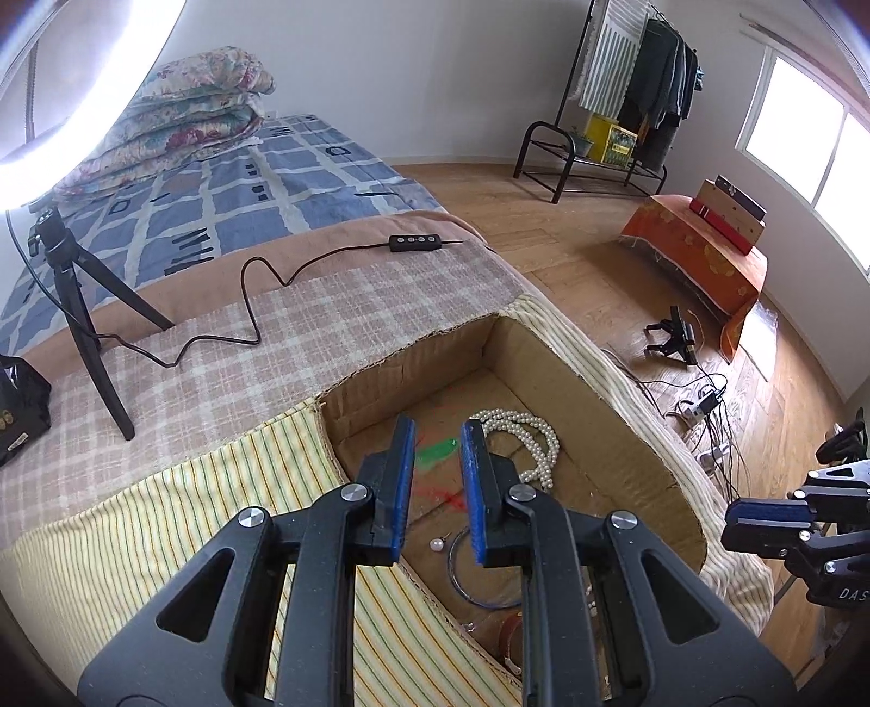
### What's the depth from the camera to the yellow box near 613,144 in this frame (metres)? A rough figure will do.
Estimated at 1.52 meters.

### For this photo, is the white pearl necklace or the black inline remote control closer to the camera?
Closer: the white pearl necklace

